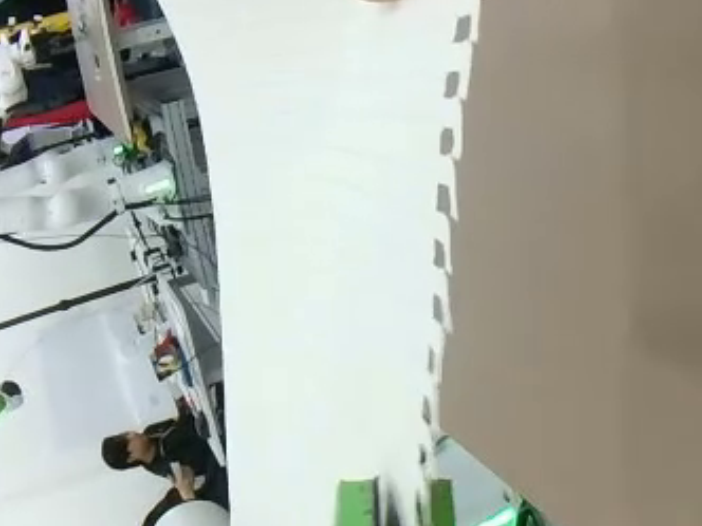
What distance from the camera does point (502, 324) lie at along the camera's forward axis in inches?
18.30

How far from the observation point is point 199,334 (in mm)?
2490

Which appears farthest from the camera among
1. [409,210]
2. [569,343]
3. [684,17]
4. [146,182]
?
[146,182]

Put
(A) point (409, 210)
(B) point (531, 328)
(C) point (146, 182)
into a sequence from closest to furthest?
(A) point (409, 210) < (B) point (531, 328) < (C) point (146, 182)

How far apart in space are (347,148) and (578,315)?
10.38 inches

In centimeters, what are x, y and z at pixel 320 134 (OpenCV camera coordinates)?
(-0.7, -2.8, 16.5)

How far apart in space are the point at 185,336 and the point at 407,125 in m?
2.295

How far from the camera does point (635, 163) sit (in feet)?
1.038

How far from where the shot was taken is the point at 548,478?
1.501 ft

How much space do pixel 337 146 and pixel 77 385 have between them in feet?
13.100

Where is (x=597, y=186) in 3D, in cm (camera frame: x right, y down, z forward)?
(11.4, -3.6, 34.5)

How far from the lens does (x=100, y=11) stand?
78.35 inches

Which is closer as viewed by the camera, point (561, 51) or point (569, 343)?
point (561, 51)

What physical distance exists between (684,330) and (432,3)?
0.233 meters

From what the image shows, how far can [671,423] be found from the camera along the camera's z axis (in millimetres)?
336

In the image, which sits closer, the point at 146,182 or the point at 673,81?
the point at 673,81

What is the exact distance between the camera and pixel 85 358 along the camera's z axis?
3.817 metres

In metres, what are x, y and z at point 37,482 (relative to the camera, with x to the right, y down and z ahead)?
(-1.662, 1.119, 3.701)

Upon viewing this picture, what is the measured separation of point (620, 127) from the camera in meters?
0.319

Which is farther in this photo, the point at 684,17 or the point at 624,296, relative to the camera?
the point at 624,296

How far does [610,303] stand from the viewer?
358 mm

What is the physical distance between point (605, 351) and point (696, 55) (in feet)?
0.539

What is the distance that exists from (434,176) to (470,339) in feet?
1.263
